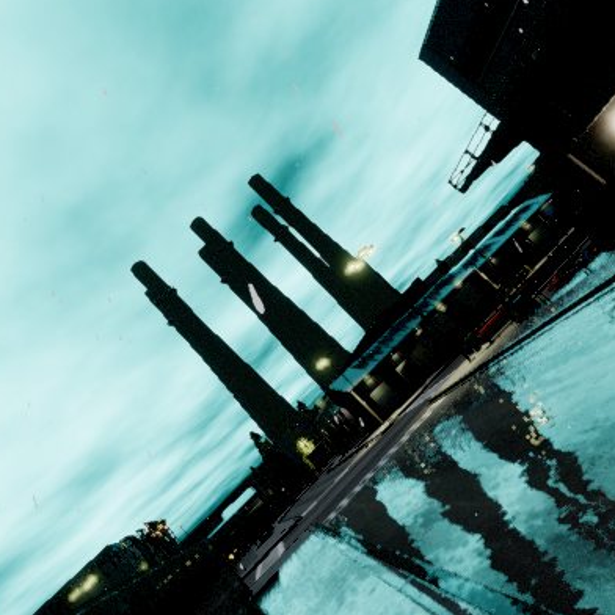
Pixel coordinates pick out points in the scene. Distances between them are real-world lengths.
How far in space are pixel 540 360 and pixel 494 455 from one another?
5817mm

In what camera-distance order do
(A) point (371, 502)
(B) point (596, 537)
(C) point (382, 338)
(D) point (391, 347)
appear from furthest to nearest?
1. (C) point (382, 338)
2. (D) point (391, 347)
3. (A) point (371, 502)
4. (B) point (596, 537)

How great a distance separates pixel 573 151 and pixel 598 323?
57.1ft

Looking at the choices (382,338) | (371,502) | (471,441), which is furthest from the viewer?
(382,338)

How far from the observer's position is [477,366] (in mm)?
26472

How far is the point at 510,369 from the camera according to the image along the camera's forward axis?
19297 millimetres

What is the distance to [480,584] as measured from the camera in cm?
680

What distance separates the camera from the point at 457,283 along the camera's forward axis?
215ft

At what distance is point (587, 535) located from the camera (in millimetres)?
5784

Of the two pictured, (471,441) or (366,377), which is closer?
(471,441)

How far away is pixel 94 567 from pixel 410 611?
81.9 meters

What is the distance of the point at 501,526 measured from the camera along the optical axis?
8.01 metres

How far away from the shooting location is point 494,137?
26.3 meters

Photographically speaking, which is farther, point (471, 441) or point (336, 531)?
point (336, 531)

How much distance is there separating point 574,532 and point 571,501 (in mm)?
791

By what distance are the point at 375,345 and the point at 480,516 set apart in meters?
57.6

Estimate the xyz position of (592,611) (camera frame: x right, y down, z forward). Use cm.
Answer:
(270, 288, 469)

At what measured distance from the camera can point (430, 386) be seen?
49016mm

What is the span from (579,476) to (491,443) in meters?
5.64

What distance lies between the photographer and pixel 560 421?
32.0ft

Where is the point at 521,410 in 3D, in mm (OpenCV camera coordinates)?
(5541, 2674, 12911)

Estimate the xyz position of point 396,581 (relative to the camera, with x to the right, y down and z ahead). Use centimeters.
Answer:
(161, 497, 901)
